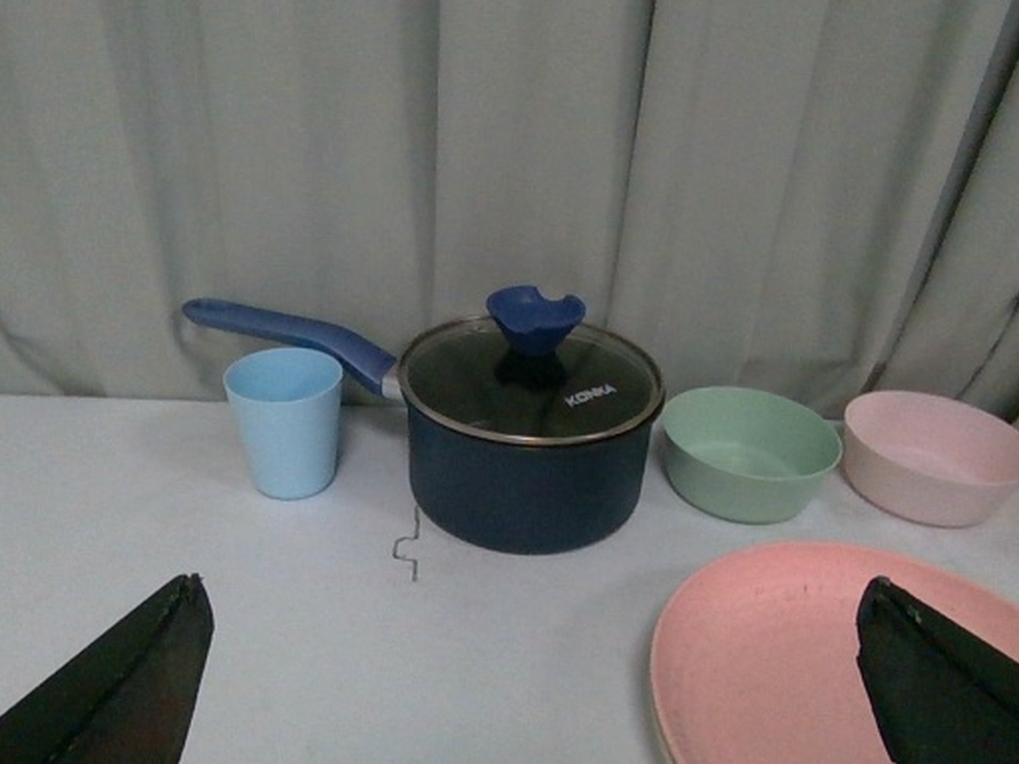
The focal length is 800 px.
* **the green bowl width estimate (mm):** 119
* **estimated depth of the green bowl (mm):** 604
